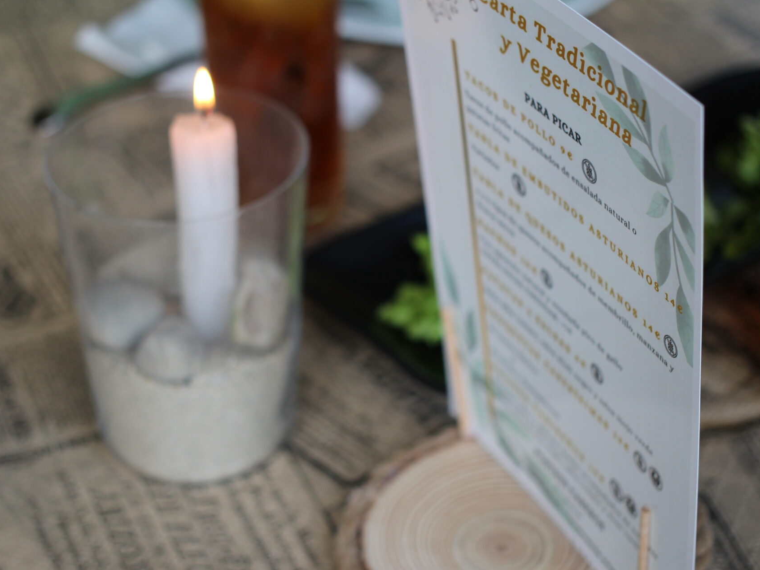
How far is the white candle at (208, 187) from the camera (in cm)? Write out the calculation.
Opposite edges: (199, 67), (218, 337)
Actual size ≈ 12.7 cm
Apparent size = √((218 − 199)² + (337 − 67)²) = 271 px
Focal length ≈ 1000 px
Depth = focal length × actual size / apparent size = 1000 × 12.7 / 271 = 46.9 cm
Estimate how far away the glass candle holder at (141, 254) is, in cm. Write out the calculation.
Opposite edges: (177, 93), (177, 482)
Actual size ≈ 19.7 cm
Apparent size = 482 − 93 = 389 px
Depth = focal length × actual size / apparent size = 1000 × 19.7 / 389 = 50.6 cm
